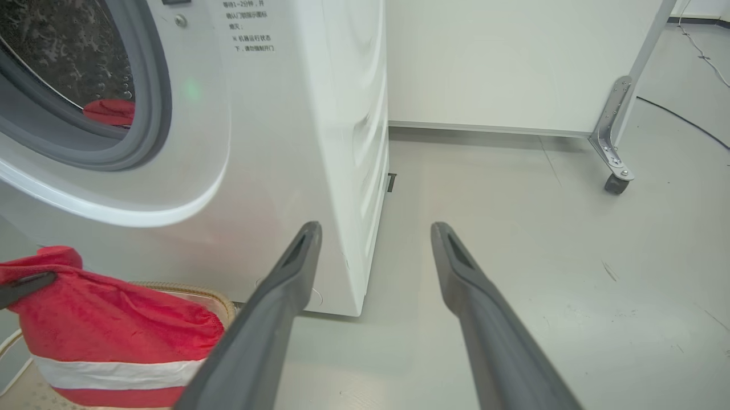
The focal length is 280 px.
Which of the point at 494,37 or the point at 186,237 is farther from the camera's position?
the point at 494,37

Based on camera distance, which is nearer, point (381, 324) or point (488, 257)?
point (381, 324)

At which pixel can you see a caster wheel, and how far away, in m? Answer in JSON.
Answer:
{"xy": [616, 182], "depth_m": 0.641}

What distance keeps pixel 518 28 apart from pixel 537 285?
1.759ft

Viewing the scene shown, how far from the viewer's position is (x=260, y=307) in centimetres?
6.4

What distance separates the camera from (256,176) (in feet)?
0.84

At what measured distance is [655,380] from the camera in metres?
0.37

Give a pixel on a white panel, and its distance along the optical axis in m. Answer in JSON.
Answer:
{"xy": [513, 57], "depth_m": 0.637}

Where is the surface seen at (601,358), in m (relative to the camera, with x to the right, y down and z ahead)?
(0.359, 0.234, 0.402)

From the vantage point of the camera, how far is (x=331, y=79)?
0.23 meters

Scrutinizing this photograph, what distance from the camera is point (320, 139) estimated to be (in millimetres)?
222

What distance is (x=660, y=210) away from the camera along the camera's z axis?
606mm

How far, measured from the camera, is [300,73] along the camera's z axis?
187 millimetres

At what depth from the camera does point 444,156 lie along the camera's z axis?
805mm

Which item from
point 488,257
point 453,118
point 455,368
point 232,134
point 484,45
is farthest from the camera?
point 453,118

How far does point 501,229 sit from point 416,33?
0.49 m

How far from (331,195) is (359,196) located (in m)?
0.11

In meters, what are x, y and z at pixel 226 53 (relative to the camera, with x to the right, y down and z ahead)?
(-0.091, -0.101, 0.185)

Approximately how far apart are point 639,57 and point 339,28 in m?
0.73
